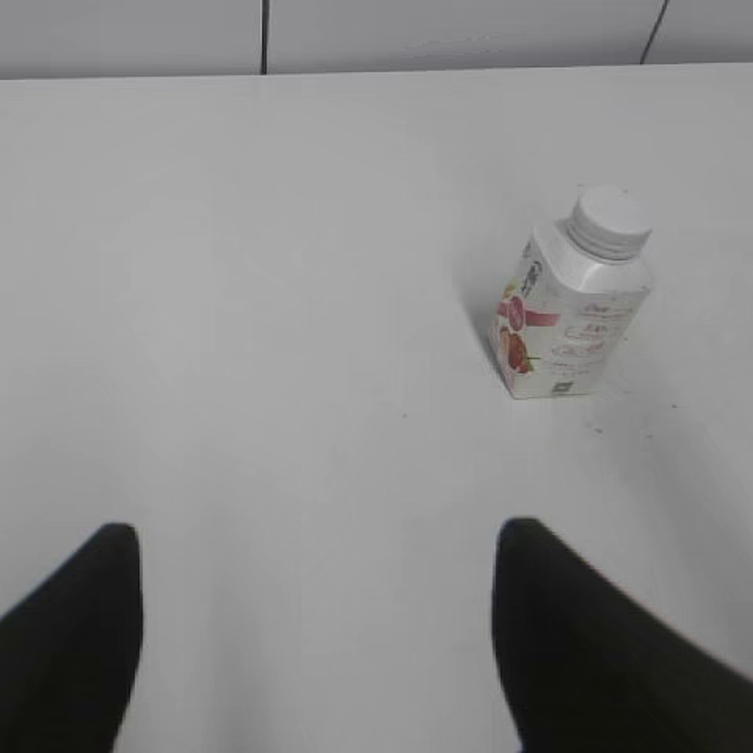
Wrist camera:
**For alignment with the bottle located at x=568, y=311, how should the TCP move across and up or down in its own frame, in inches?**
4.9 inches right, 1.5 inches down

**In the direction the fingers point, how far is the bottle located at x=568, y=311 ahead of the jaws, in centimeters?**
25.8 centimeters

